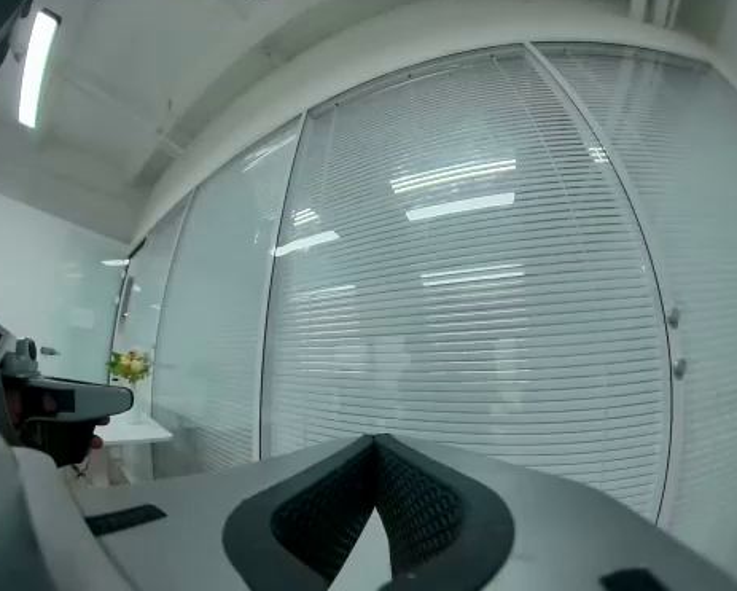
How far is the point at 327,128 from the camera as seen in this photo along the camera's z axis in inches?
33.78

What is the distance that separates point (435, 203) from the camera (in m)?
0.559

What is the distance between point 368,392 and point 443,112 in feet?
2.716

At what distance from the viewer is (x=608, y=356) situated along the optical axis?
0.305m

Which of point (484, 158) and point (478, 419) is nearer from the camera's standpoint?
point (478, 419)

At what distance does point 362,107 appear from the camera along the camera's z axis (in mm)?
806

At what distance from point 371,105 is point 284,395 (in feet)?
3.394

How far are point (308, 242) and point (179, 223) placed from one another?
3.875ft

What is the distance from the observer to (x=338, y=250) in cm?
66.1

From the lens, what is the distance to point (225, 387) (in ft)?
2.461

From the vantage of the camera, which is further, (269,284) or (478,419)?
(269,284)

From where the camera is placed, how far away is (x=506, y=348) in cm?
40.4

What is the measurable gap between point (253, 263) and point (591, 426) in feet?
3.386

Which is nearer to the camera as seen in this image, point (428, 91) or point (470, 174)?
point (470, 174)

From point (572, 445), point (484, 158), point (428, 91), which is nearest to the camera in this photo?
point (572, 445)

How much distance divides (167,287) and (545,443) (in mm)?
1719

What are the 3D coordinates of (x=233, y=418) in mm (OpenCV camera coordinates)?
(-460, 403, 699)

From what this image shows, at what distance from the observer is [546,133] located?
46.4cm

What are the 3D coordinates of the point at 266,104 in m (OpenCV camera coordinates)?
(-0.621, -1.141, 1.194)

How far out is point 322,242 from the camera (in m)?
0.697

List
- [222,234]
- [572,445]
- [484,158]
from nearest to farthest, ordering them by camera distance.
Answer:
[572,445], [484,158], [222,234]

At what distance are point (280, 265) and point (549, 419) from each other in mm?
805

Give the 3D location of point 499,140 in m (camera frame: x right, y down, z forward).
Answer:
(0.331, -0.410, 0.520)
